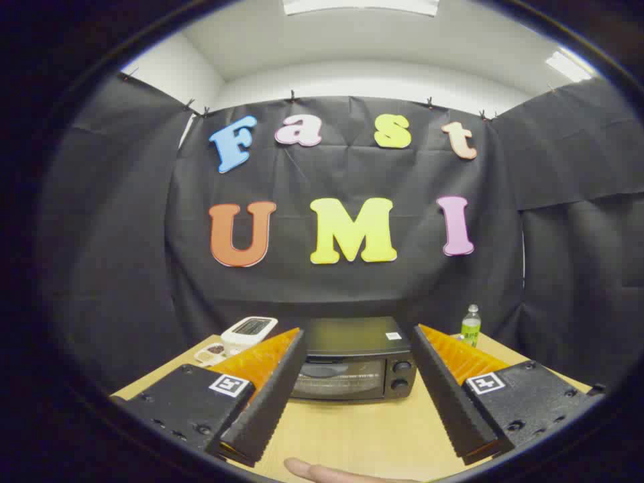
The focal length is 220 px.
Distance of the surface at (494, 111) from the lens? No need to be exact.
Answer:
1.00m
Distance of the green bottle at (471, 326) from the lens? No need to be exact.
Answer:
0.46m
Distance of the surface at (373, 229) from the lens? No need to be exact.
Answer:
0.89m
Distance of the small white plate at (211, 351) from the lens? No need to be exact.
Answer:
0.58m
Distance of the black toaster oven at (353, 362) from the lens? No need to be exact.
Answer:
0.34m
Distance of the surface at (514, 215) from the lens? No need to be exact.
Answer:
0.83m
